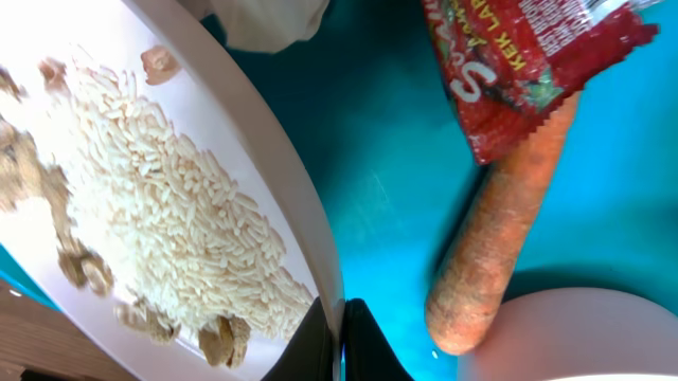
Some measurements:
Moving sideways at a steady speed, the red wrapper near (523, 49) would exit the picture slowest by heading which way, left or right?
left

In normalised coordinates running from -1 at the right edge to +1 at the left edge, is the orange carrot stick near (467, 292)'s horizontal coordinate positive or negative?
negative

